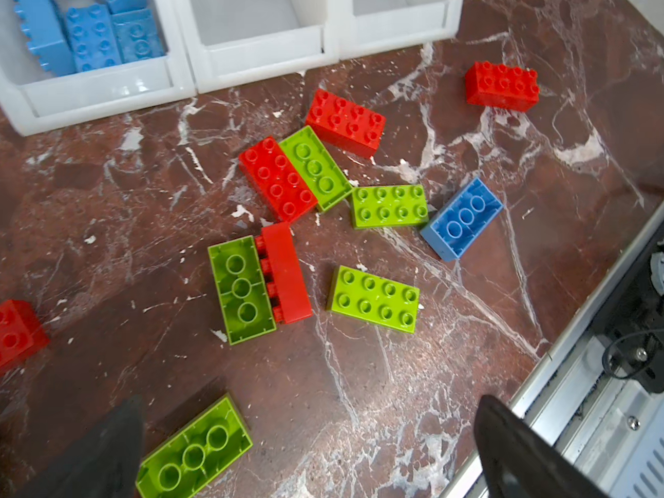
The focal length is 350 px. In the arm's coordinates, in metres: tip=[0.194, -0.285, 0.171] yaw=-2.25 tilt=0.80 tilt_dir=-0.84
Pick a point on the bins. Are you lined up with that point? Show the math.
Bins: pixel (185, 48)
Spot straight below the gripper: (267, 373)
Gap right in the image ~ -0.068 m
Gap up in the image ~ 0.204 m
Image right, in the arm's axes = (cos(yaw), sin(yaw)) = (cos(-2.25), sin(-2.25)) = (-0.628, -0.778)
Image up, in the arm's axes = (-sin(yaw), cos(yaw)) = (0.778, -0.628)
Move = gap right * image right + gap up * image up = -0.068 * (-0.628, -0.778) + 0.204 * (0.778, -0.628) = (0.201, -0.075) m
New position = tip + move = (0.194, -0.285) + (0.201, -0.075) = (0.395, -0.360) m
Distance to move = sqrt(0.201**2 + (-0.075)**2) = 0.215 m
Lined up (within 0.02 m)? 0.215 >= 0.02, so no
